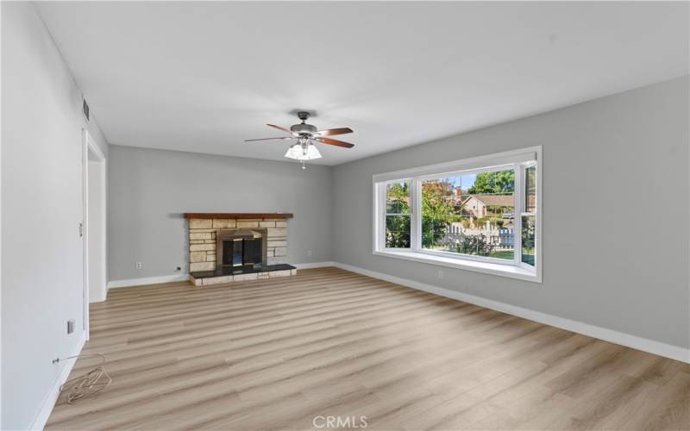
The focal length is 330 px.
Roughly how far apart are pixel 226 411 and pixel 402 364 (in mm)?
1400

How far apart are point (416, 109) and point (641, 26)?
188 centimetres

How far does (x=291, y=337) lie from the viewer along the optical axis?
3.31 metres

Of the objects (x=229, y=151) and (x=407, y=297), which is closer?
(x=407, y=297)

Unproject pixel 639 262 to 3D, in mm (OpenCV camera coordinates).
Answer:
(2725, 435, 3018)

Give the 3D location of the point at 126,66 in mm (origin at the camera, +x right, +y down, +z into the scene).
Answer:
(-1731, -1178, 2582)

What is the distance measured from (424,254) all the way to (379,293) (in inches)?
43.7

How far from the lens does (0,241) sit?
1.42 meters

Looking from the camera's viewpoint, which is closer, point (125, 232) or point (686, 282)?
point (686, 282)

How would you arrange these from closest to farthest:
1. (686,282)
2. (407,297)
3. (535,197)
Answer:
1. (686,282)
2. (535,197)
3. (407,297)

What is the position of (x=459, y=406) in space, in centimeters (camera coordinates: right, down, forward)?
(75, 126, 215)

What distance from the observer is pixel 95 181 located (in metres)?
4.54

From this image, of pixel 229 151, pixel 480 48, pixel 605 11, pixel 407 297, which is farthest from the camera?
pixel 229 151

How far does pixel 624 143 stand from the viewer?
3.11 m

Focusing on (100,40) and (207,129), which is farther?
(207,129)

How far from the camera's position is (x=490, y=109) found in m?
3.61

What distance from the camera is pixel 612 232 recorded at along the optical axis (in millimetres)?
3189

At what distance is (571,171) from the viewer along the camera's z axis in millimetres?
3490

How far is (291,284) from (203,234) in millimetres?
1975

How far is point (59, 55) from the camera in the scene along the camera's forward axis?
7.74 ft

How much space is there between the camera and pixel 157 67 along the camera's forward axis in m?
2.59

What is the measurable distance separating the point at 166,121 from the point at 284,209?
342 centimetres

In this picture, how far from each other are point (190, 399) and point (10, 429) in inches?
34.9
